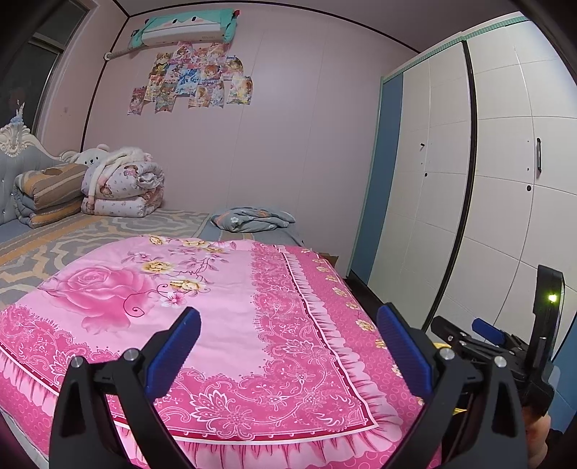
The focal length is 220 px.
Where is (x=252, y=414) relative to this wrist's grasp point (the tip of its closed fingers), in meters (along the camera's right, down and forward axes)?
(-0.045, 0.177, 0.085)

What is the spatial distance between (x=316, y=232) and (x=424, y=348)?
1931 mm

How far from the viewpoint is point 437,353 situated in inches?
2.52

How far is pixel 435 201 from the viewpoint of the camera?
1056 mm

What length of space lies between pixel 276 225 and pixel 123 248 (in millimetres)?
1067

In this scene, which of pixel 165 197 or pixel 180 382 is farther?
pixel 165 197

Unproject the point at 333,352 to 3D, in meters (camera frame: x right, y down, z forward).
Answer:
(0.085, 0.199, 0.374)

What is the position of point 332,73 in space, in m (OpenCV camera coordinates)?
(0.407, -1.584, 1.558)

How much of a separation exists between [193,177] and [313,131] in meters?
1.112

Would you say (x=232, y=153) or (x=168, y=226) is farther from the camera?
(x=232, y=153)

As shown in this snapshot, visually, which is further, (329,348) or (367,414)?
(329,348)

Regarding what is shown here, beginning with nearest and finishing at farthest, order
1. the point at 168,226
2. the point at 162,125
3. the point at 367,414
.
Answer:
1. the point at 367,414
2. the point at 168,226
3. the point at 162,125

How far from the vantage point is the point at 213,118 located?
62.57 inches

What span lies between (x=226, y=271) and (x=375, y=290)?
1.316 metres

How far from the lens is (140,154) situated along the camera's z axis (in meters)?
1.292

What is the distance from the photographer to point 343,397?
0.870 ft

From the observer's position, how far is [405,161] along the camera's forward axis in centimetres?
134.6

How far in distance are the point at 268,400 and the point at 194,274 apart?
0.446 metres

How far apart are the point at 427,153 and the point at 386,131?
627 millimetres

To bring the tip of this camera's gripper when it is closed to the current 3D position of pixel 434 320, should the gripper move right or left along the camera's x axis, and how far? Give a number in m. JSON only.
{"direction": "right", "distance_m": 0.152}

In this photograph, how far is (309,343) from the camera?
0.403 metres

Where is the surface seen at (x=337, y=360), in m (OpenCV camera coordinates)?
(0.087, 0.207, 0.353)

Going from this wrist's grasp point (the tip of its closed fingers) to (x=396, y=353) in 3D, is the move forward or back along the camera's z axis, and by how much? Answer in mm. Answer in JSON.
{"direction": "back", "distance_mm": 45}

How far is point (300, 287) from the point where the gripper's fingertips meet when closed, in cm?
52.3

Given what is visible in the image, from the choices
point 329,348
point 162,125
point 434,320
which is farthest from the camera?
point 162,125

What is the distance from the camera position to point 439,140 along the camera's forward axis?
0.992m

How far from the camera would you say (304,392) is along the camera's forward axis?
0.885 feet
